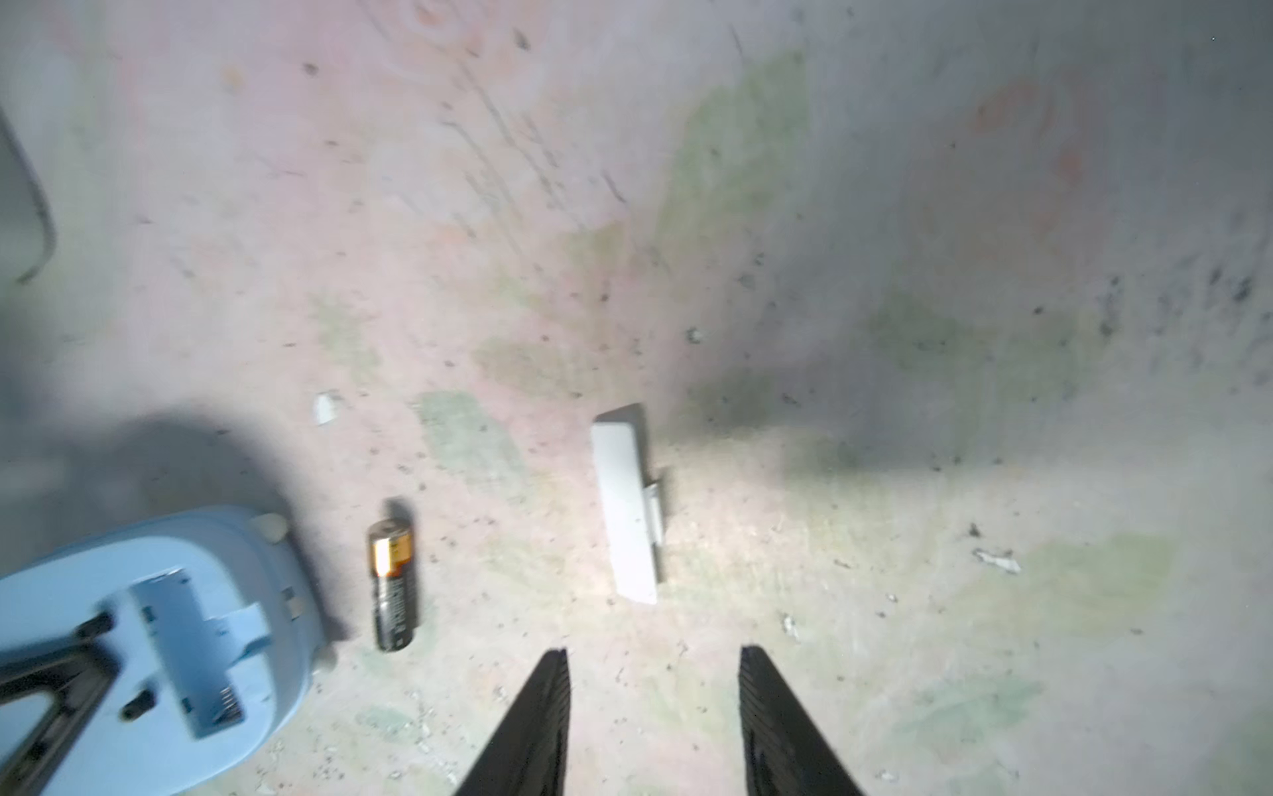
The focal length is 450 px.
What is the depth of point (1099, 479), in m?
0.11
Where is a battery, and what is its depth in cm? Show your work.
Pixel: (393, 586)
Endpoints: (389, 518), (396, 650)
Apparent span = √((396 - 389)² + (650 - 518)²) = 132 px
Actual span ≈ 5.1 cm
Depth = focal length × actual span / apparent span = 450 × 5.1 / 132 = 17.4 cm
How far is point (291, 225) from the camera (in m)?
0.16
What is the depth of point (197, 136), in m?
0.16
